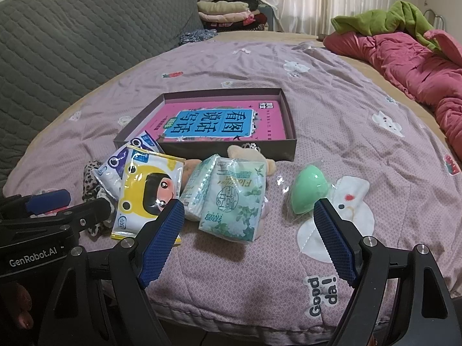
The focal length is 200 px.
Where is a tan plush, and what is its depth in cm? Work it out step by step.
Position in the image: (235, 151)
Endpoints: (228, 147), (276, 169)
Apparent size = sqrt((276 - 228)^2 + (169 - 147)^2) = 53 px
True size ≈ 6.2 cm
Distance from the camera = focal length * true size / apparent size = 200 * 6.2 / 53 = 23.4 cm
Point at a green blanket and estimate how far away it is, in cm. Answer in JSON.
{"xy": [382, 24], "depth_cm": 71.7}
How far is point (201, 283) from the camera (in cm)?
15.5
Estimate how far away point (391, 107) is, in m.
0.43
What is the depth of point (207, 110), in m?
0.42
